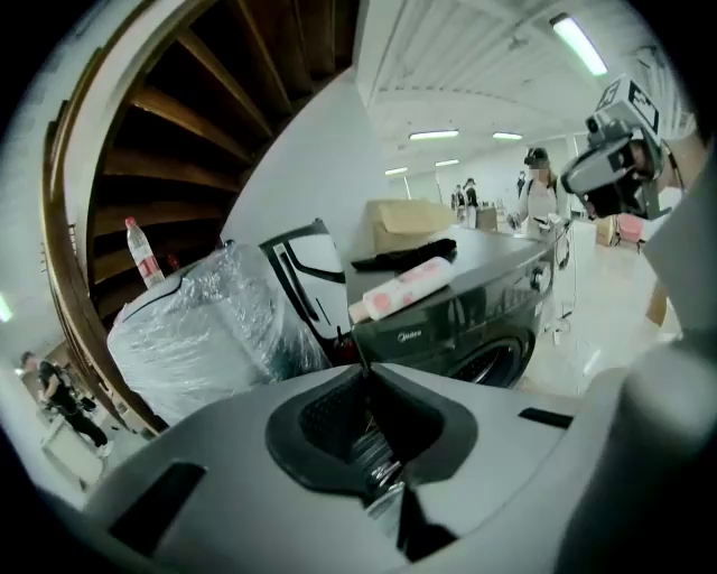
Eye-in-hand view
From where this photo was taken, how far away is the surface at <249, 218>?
Its depth is about 4.4 ft.

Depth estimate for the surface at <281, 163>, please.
3.9 ft, roughly.

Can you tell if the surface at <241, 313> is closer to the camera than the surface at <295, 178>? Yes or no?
Yes

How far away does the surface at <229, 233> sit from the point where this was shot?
Its depth is about 4.4 ft.

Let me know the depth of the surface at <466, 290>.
Looks like 1.0 ft.

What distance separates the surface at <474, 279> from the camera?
It's 1.0 ft away.

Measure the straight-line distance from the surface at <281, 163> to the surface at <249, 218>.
My estimate is 1.9 ft.

